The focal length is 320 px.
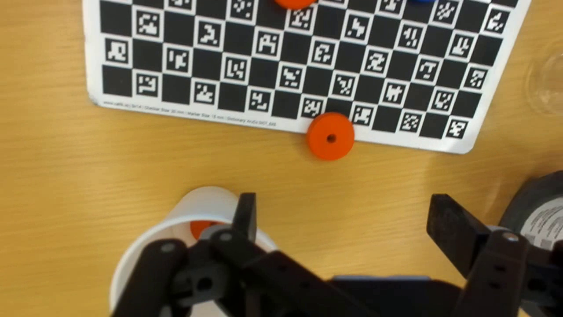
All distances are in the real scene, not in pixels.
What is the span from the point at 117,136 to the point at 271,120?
0.118 metres

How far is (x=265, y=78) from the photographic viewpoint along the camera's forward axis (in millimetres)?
233

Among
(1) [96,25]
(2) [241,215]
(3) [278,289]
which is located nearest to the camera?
(3) [278,289]

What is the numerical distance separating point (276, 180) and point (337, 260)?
9.9cm

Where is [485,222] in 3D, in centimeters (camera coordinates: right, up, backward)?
(18.8, -5.7, -29.9)

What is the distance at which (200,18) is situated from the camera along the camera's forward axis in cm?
21.5

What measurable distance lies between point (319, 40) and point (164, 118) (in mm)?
128

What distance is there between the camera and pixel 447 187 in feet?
0.933

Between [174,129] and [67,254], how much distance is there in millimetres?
145

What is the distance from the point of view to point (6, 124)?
23.7 cm

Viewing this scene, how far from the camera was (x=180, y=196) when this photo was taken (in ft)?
0.872

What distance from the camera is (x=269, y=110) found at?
242 millimetres

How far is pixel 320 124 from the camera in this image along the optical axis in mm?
239

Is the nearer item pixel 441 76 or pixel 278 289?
pixel 278 289

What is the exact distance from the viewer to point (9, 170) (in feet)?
0.810

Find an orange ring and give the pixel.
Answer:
(200,227)

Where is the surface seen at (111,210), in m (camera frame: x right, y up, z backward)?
(-0.140, -0.041, -0.264)

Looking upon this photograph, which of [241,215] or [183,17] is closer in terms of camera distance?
[241,215]
